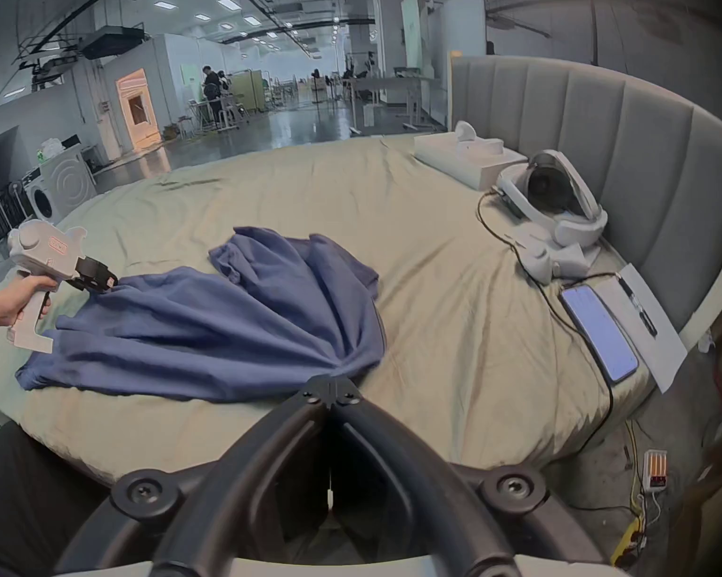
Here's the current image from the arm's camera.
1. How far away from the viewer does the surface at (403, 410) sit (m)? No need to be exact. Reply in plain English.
In this image, the depth of the surface at (403, 410) is roughly 0.24 m.
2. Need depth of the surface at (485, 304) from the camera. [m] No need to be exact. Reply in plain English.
In this image, the depth of the surface at (485, 304) is roughly 0.33 m.
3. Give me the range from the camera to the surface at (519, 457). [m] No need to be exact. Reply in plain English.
The depth of the surface at (519, 457) is 0.19 m.
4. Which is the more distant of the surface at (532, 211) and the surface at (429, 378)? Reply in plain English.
Between the surface at (532, 211) and the surface at (429, 378), the object deeper in the scene is the surface at (532, 211).
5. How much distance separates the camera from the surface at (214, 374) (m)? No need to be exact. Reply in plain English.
The estimated depth of the surface at (214, 374) from the camera is 0.24 m.
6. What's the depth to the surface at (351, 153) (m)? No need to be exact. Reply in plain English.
The picture puts the surface at (351, 153) at a depth of 0.82 m.
